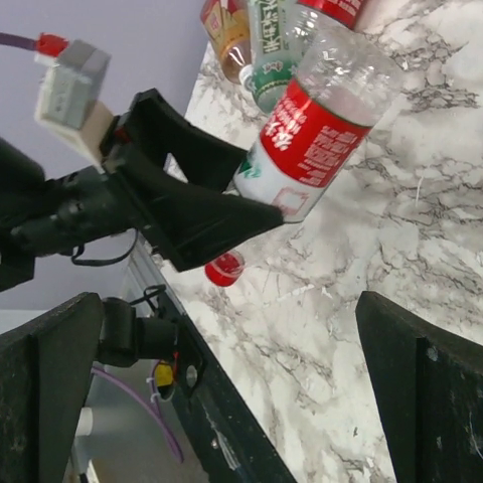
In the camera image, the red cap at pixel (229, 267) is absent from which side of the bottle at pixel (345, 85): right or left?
right

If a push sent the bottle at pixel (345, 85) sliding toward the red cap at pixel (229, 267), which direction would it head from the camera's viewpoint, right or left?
left

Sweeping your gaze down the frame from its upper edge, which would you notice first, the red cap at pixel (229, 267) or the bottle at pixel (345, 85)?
the bottle

